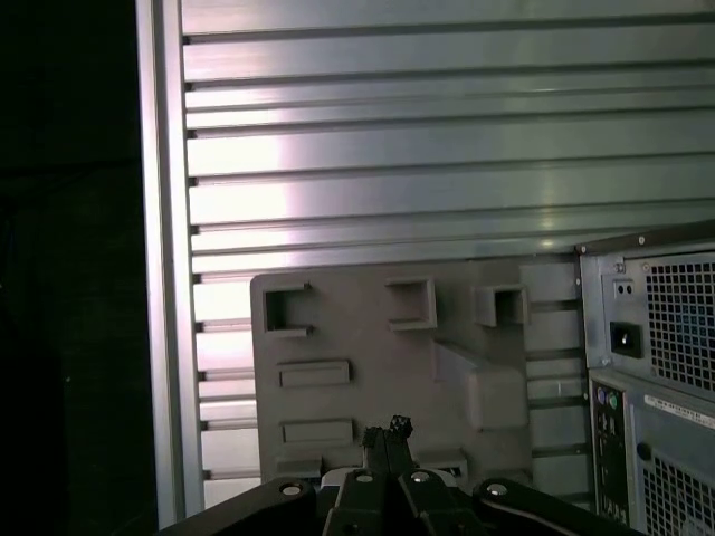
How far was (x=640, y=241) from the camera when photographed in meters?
0.278

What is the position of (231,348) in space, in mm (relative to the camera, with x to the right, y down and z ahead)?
(-102, 62, 357)

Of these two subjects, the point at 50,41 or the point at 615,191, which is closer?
the point at 615,191

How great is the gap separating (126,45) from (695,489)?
1.447 meters

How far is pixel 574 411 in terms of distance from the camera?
1.183 feet

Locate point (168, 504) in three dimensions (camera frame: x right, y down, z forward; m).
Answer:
(-0.152, 0.186, 0.351)

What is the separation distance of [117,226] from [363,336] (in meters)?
1.046

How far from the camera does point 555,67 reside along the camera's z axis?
1.205 ft

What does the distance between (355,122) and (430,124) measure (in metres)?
0.062

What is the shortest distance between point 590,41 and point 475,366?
12.22 inches

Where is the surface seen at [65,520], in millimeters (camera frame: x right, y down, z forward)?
(-759, 644, 1135)

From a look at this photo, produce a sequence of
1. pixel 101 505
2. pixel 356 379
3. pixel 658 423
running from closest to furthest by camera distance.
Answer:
1. pixel 658 423
2. pixel 356 379
3. pixel 101 505

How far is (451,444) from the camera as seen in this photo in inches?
13.84

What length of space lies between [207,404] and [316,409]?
9.0 cm

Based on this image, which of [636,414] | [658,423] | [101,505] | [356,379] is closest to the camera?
[658,423]

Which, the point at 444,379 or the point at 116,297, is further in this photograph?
the point at 116,297

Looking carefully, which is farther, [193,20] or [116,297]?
[116,297]

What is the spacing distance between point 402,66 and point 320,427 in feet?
0.982

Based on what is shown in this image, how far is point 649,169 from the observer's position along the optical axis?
36.6 cm

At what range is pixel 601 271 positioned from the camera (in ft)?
1.147

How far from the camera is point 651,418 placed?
0.279m

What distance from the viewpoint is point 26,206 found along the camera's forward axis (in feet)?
3.808

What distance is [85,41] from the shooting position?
3.885 ft
